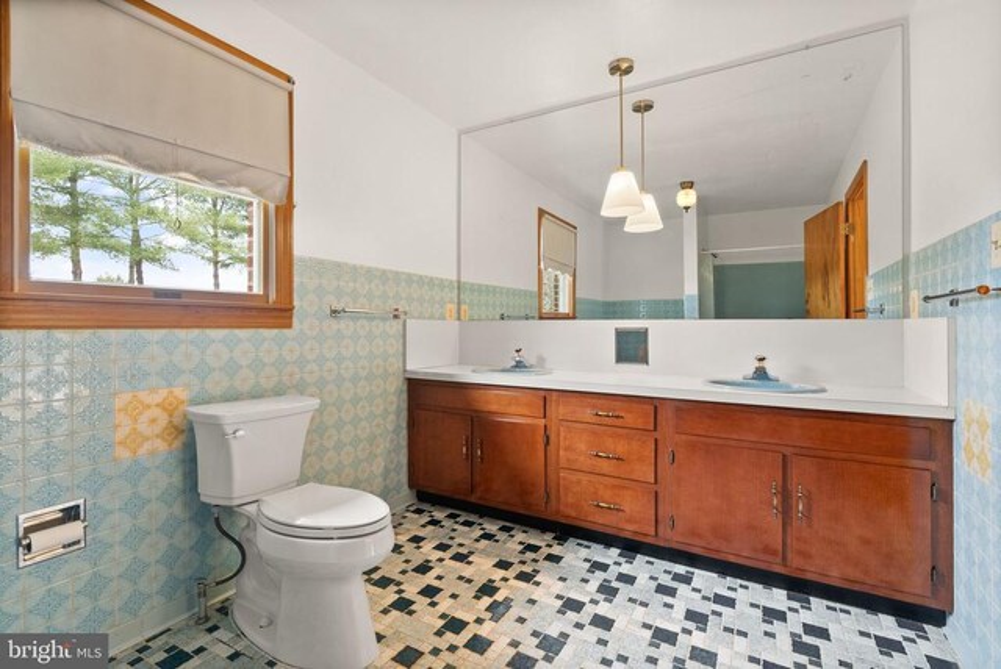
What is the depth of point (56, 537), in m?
1.41
